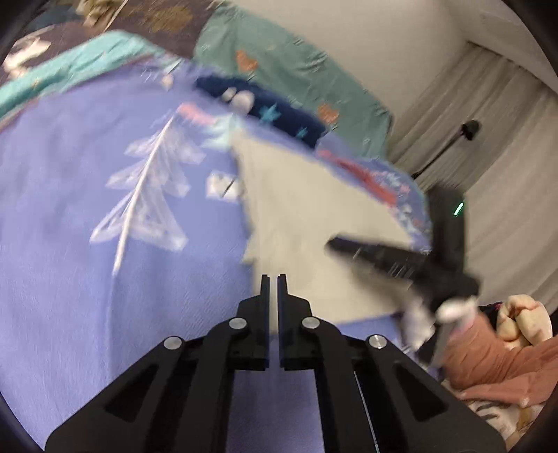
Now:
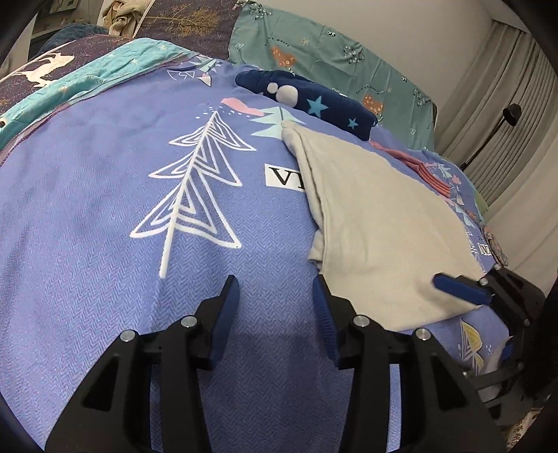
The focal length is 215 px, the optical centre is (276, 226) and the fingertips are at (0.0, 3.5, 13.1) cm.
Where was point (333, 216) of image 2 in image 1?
[268, 222]
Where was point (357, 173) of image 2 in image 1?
[297, 183]
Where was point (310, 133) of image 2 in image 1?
[256, 142]
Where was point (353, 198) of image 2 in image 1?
[290, 206]
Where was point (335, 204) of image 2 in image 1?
[271, 211]
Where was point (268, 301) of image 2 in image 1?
[202, 301]
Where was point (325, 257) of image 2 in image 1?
[257, 259]
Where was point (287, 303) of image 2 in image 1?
[218, 303]
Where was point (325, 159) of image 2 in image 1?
[266, 168]
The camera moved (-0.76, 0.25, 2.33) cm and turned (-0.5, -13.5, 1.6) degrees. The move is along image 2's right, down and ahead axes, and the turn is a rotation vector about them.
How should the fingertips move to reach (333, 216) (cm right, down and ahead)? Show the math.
In image 1: (268, 222)
Lens distortion: too large to triangulate
Estimated depth: about 15.8 cm
Right of the camera = (x - centre x) * depth / focal length = (333 - 276) * 15.8 / 215 = 4.2 cm
Down from the camera = (y - centre y) * depth / focal length = (216 - 226) * 15.8 / 215 = -0.7 cm
Offset = (right, down, depth) - fingertips = (4.2, -0.7, 15.8) - (0.0, 3.5, 13.1) = (4.2, -4.2, 2.7) cm
If I closed now, would that point be between the fingertips? no
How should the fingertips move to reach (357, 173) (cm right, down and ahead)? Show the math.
In image 1: (297, 183)
Lens distortion: small
Corrected for the turn = (297, 183) rotated by (0.5, 13.5, -1.6) degrees = (349, 177)
Shift in x = 349 - 357 = -8 px, too small to triangulate
Estimated depth: about 25.4 cm
Right of the camera: about 10.4 cm
Down from the camera: about -6.8 cm
Offset = (right, down, depth) - fingertips = (10.4, -6.8, 25.4) - (0.0, 3.5, 13.1) = (10.4, -10.3, 12.3) cm
If I closed now, would that point be between the fingertips? no
